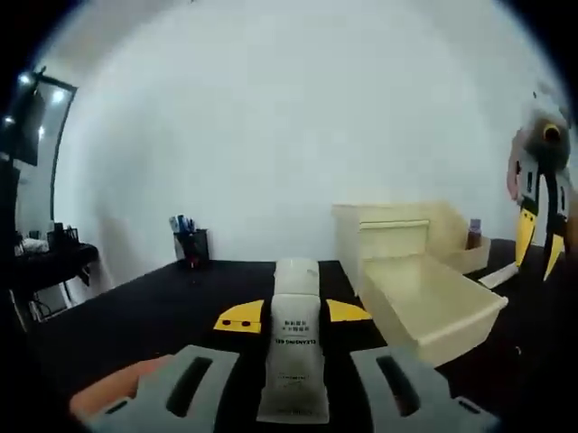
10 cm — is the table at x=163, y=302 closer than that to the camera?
no
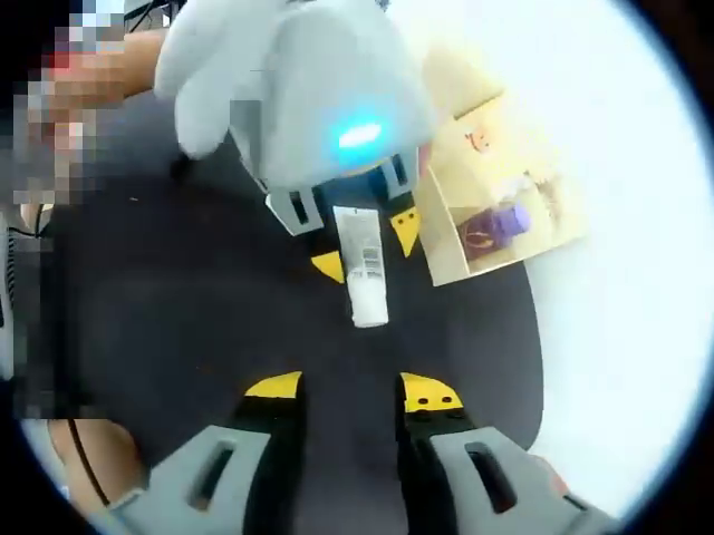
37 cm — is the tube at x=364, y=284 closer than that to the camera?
yes
